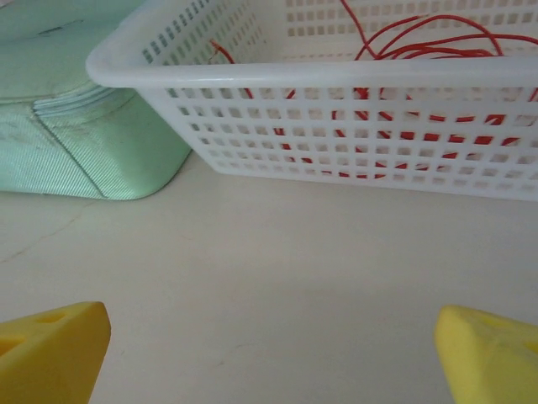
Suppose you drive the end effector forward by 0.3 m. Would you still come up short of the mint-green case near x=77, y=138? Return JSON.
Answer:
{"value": false}
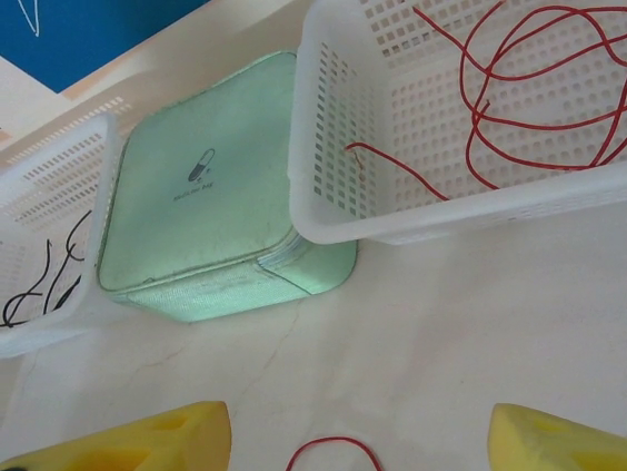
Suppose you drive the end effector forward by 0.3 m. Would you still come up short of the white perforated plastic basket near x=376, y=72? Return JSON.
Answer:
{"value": true}
